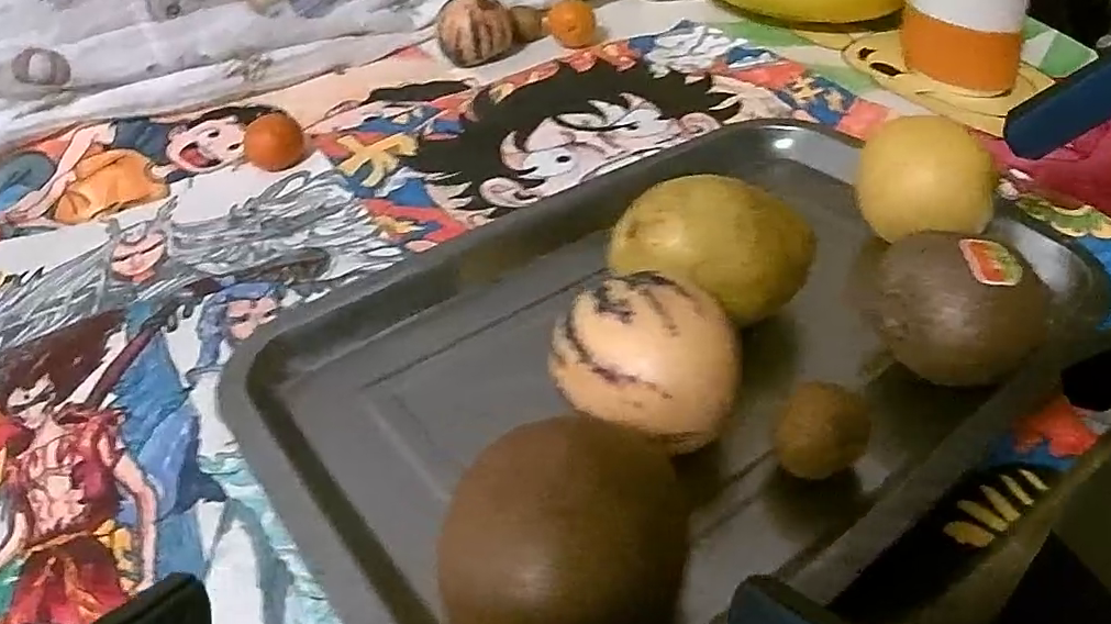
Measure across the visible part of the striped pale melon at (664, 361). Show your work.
Actual span ≈ 5.2 cm
Endpoints: (563, 317), (736, 393)
Apparent span = √((736 - 563)² + (393 - 317)²) = 189 px
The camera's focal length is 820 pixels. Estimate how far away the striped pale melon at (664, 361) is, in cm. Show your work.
Distance from the camera = focal length × actual span / apparent span = 820 × 5.2 / 189 = 22.6 cm
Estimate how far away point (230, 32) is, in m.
0.465
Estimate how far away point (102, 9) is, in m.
0.426
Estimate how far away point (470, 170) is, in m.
0.392
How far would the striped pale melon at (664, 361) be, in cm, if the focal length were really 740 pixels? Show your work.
Distance from the camera = focal length × actual span / apparent span = 740 × 5.2 / 189 = 20.4 cm
